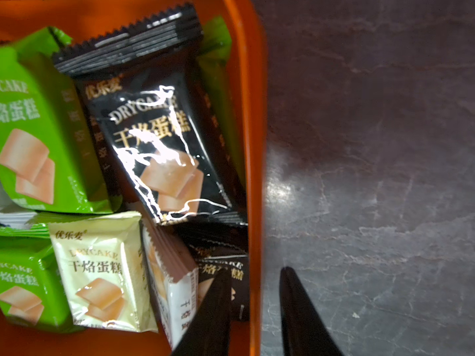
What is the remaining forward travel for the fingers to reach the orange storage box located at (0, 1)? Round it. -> 6 cm
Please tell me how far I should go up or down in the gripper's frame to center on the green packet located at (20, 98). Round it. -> 7 cm up
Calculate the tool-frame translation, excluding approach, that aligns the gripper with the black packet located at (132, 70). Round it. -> 4 cm left, 8 cm up
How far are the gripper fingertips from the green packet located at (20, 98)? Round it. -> 12 cm
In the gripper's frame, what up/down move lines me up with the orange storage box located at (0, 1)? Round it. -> 10 cm up
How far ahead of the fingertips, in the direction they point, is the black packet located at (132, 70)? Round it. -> 2 cm
